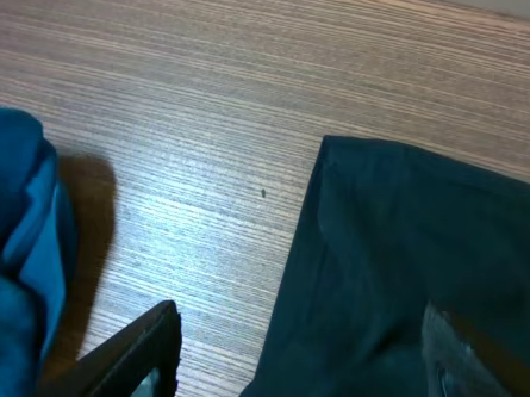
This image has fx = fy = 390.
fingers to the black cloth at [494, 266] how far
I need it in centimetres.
14.5
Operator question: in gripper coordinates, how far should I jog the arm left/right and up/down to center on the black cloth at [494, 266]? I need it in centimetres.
right by 10.0, then down by 5.5
